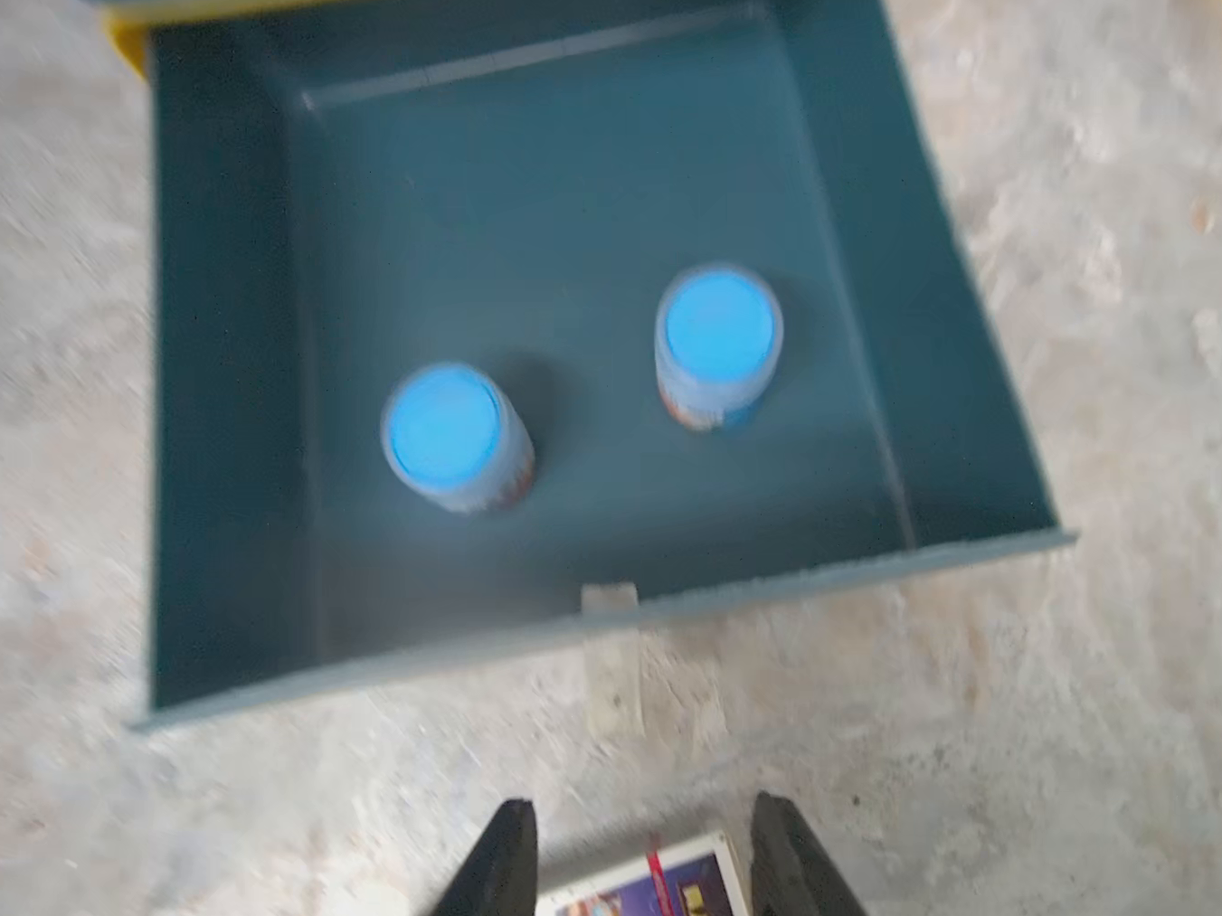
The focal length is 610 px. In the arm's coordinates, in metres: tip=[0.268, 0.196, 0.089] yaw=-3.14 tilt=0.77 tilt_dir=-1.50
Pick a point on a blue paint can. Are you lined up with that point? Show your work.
Blue paint can: at (461, 455)
Going straight down, the gripper lands at: (667, 756)
Offset right in the picture ≈ -0.051 m
Offset up in the picture ≈ 0.069 m
Picture right, in the arm's axes = (cos(yaw), sin(yaw)) = (cos(-3.14), sin(-3.14)) = (-1.000, -0.002)
Picture up, in the arm's axes = (-sin(yaw), cos(yaw)) = (0.002, -1.000)
Move = offset right × picture right + offset up × picture up = -0.051 × (-1.000, -0.002) + 0.069 × (0.002, -1.000) = (0.051, -0.069) m
New position = tip + move = (0.268, 0.196) + (0.051, -0.069) = (0.319, 0.127) m
Length of the move = √(0.051² + (-0.069)²) = 0.086 m
Lined up (within 0.02 m)? 0.086 ≥ 0.02, so no
